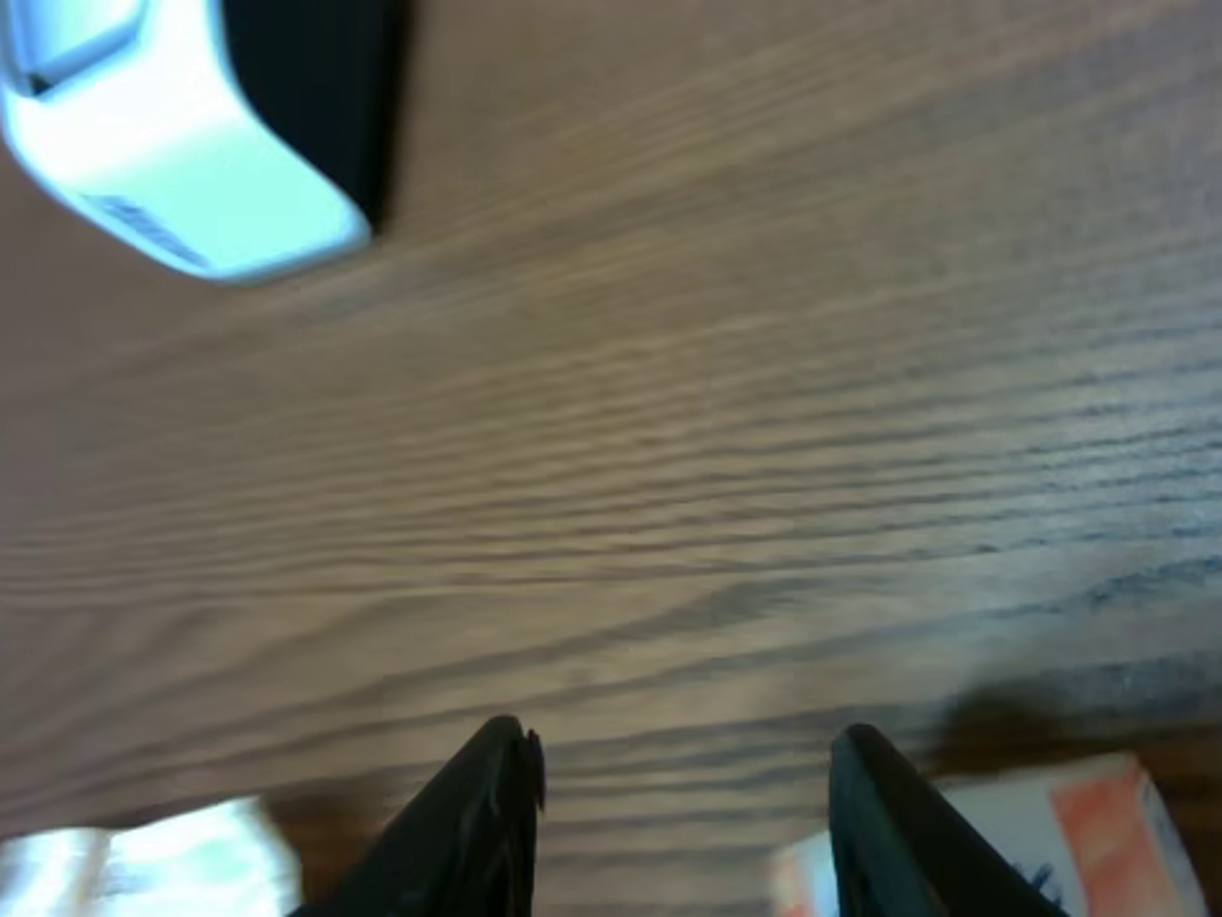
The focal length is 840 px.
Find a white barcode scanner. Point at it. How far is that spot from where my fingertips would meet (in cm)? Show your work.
Where the fingertips would meet: pixel (701, 764), depth ≈ 9.5 cm
White barcode scanner: pixel (193, 111), depth ≈ 19.8 cm
Ahead = object depth - fingertip depth = 19.8 - 9.5 = 10.3 cm
Right of the fingertips ≈ -12.2 cm
Down from the fingertips ≈ -11.8 cm
Distance = √(ahead² + right² + down²) = √(10.3² + (-12.2)² + (-11.8)²) = 19.9 cm
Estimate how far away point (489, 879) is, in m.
0.077
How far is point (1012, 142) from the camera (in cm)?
15.7
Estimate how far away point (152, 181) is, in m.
0.224
